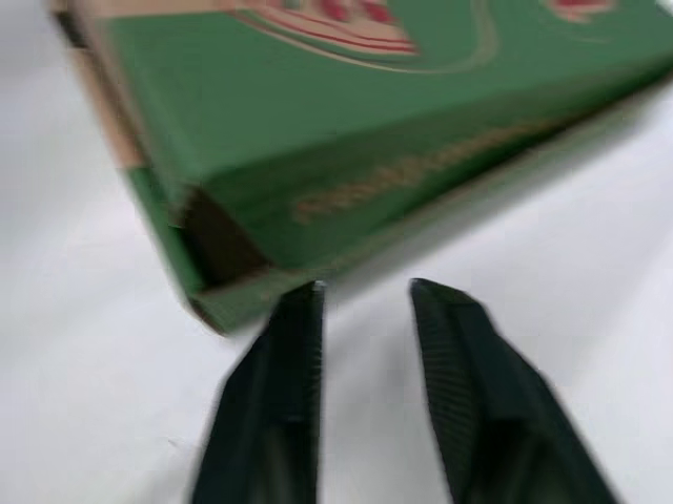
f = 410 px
Question: What's the camera's distance to the spot at pixel [493, 51]? In m, please. Round it. Use a full sentence.
Answer: The distance between the lens and the spot at pixel [493, 51] is 0.12 meters.

Question: depth of the spot at pixel [203, 134]
In m, please. Round it. Use a full sentence.
Answer: In camera coordinates, the spot at pixel [203, 134] has a depth of 0.07 meters.

Question: Please compare the spot at pixel [216, 130] and the spot at pixel [448, 67] and say which is nearer to the camera. Use a full sentence.
Answer: Between the spot at pixel [216, 130] and the spot at pixel [448, 67], the lens is nearest to the spot at pixel [216, 130].

Question: What's the distance to the spot at pixel [525, 237] from the camera position? In m, please. Round it. Use a full sentence.
Answer: From the lens, the spot at pixel [525, 237] is about 0.18 meters away.

